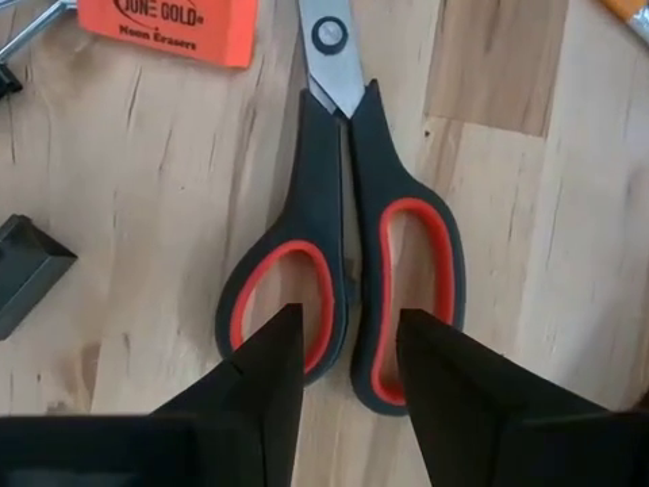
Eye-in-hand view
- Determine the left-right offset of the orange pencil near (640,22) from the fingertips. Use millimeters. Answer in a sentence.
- Centering the tool tip on the orange pencil near (640,22) calls for a sideways translation of 95 mm to the right.
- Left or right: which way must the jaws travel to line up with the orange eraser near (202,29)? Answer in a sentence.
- The orange eraser near (202,29) is positioned to the gripper's left.
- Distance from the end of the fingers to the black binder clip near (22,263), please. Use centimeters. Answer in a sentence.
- From the end effector fingertips to the black binder clip near (22,263) it is 9.3 cm.
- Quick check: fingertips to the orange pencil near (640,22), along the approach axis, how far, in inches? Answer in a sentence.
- The fingertips would draw level with the orange pencil near (640,22) after a forward move of 2.4 in.
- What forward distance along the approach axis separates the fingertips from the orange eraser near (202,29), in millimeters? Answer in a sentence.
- To be level with the orange eraser near (202,29), the gripper must still advance 44 mm.
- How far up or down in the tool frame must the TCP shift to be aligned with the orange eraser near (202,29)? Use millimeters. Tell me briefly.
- The gripper should go 69 mm up.
